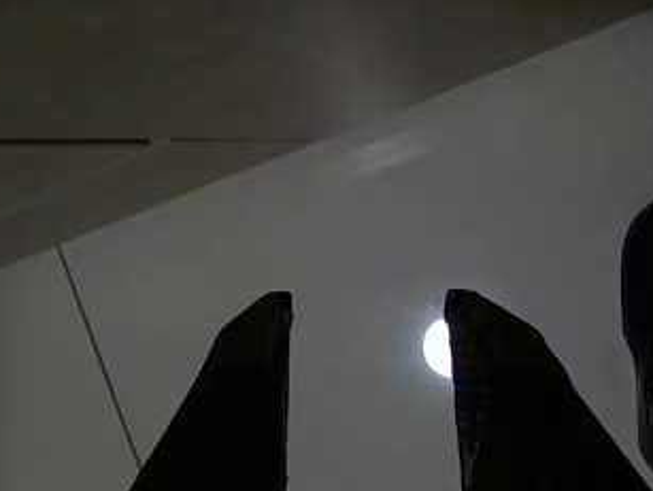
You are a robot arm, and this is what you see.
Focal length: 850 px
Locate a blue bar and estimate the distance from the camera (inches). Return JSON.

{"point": null, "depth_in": null}

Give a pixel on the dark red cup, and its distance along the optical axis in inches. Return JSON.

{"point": null, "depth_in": null}

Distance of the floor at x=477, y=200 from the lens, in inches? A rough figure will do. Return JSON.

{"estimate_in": 24}

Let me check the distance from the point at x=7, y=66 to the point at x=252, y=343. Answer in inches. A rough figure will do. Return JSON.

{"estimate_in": 5}

